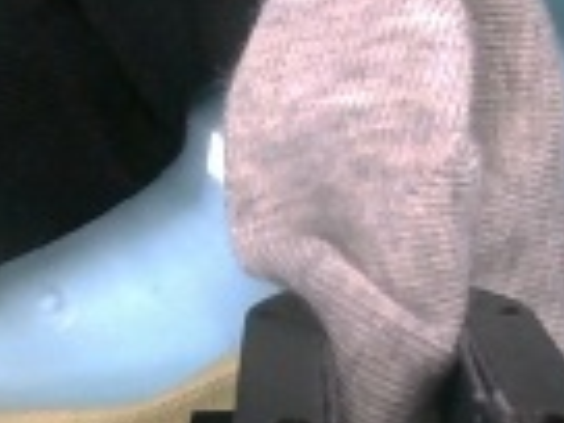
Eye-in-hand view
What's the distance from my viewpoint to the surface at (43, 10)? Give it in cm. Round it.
around 13 centimeters
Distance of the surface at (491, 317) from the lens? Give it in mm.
around 93 millimeters
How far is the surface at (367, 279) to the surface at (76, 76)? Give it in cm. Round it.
around 6 centimeters
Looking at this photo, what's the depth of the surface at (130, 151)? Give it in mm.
around 133 millimeters
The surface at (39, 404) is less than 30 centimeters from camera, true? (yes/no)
yes
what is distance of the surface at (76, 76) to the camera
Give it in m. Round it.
around 0.13 meters
